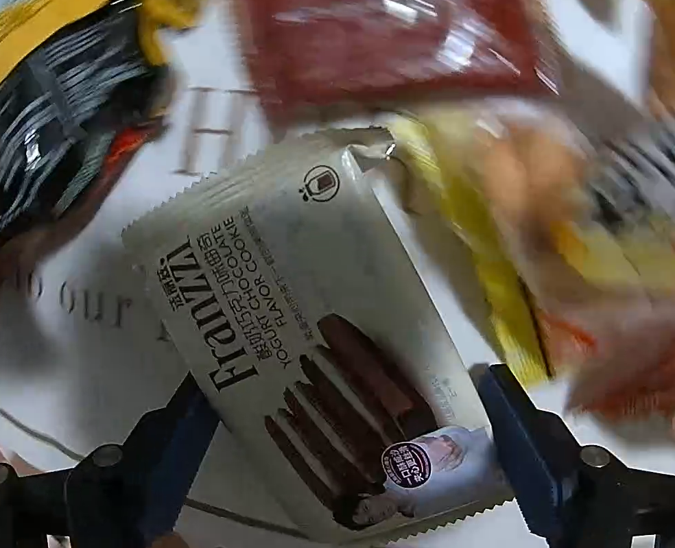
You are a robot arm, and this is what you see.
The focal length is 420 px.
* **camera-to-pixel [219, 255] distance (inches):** 3
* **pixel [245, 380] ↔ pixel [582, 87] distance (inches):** 4
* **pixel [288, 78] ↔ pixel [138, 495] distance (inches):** 4
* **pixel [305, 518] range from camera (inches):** 4
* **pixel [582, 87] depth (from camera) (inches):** 3
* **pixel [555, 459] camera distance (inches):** 3
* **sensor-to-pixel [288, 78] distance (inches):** 4
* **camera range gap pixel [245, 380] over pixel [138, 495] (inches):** 1
